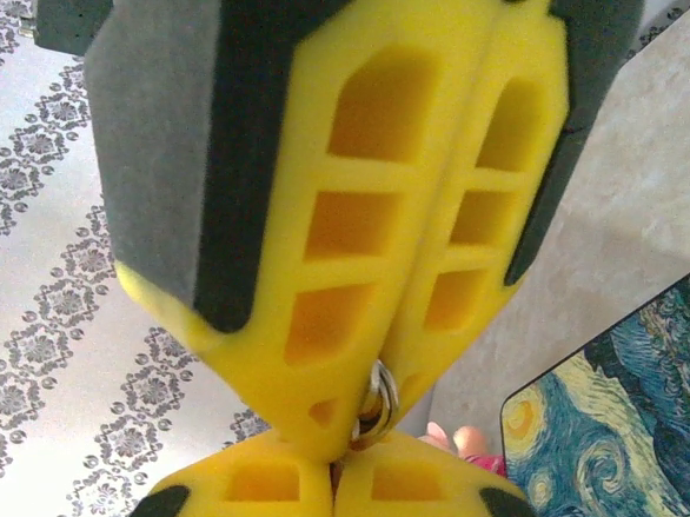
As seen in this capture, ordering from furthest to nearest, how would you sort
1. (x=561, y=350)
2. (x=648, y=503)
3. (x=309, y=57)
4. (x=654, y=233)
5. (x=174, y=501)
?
(x=561, y=350) → (x=654, y=233) → (x=648, y=503) → (x=174, y=501) → (x=309, y=57)

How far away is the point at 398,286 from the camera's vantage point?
0.055 meters

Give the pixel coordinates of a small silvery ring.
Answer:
[376,398]

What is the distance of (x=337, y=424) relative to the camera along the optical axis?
6.2cm

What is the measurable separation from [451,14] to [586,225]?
0.489 m

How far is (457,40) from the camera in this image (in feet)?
0.137

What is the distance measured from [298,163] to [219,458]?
0.053m

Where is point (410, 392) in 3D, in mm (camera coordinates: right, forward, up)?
(10, 69, -20)

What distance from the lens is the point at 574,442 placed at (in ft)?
0.847

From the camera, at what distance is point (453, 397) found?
570 mm

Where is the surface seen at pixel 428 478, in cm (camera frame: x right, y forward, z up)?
(1.3, 7.0, -3.4)

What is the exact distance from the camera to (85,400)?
1.650 ft

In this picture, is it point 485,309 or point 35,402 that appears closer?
point 485,309

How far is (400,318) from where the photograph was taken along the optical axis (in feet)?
0.197

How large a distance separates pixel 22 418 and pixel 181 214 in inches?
21.97

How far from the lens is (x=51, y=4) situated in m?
0.108

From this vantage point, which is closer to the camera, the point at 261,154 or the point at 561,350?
the point at 261,154

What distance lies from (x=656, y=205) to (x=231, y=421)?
490 millimetres
